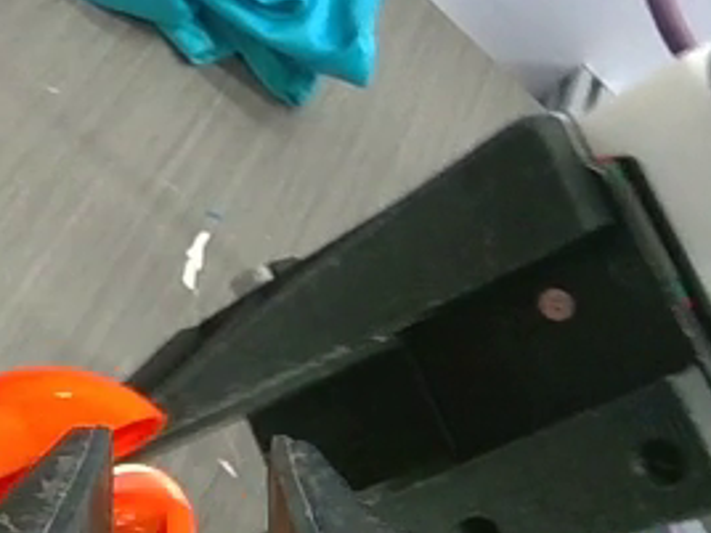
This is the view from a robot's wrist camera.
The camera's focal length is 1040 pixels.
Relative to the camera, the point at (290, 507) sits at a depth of 112 millimetres.
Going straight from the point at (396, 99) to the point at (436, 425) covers 391 millimetres.
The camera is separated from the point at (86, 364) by 378 millimetres.
